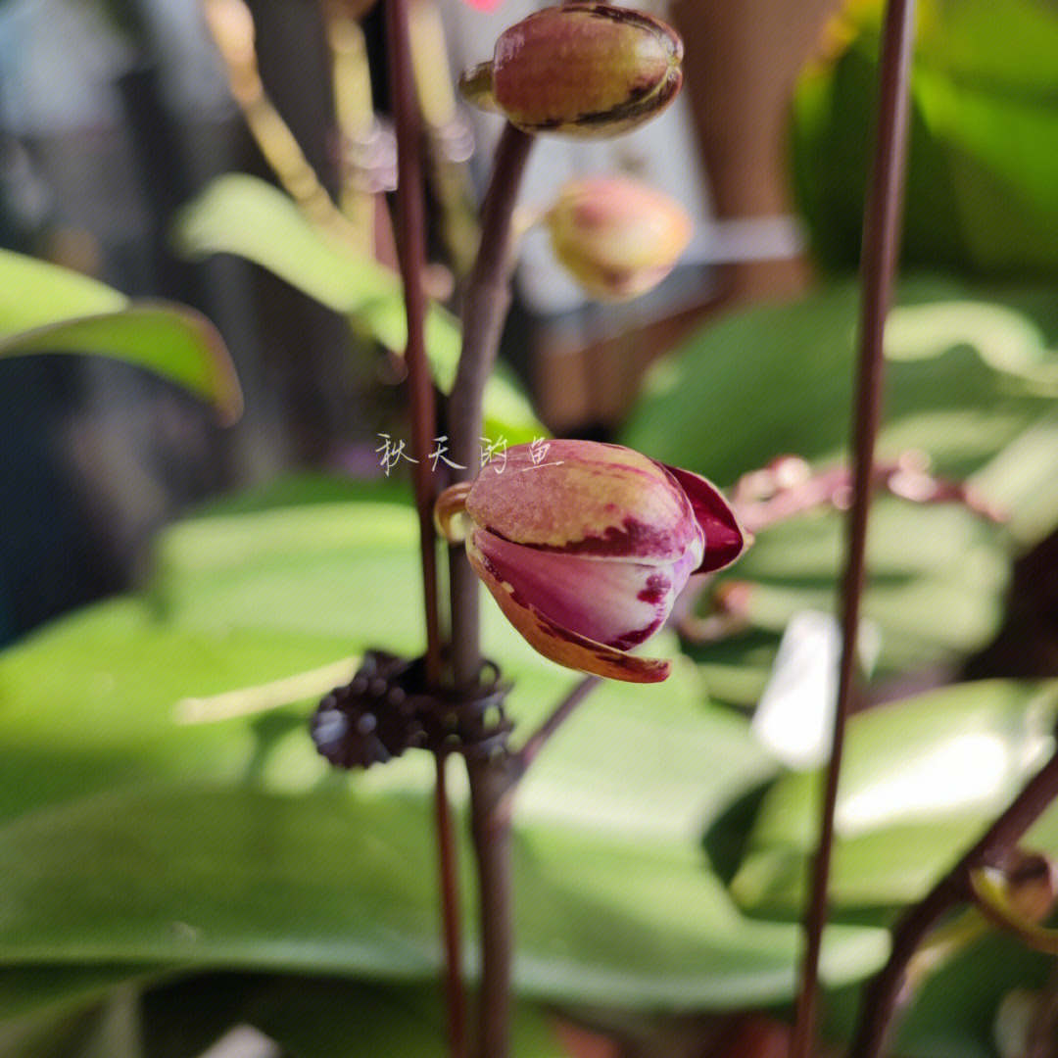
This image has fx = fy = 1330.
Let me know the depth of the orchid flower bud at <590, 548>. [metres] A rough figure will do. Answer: 0.12 metres
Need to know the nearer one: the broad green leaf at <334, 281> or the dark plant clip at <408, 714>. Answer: the dark plant clip
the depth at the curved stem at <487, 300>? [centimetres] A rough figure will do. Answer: 13 centimetres
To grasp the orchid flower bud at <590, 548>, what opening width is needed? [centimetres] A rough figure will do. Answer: 2 centimetres
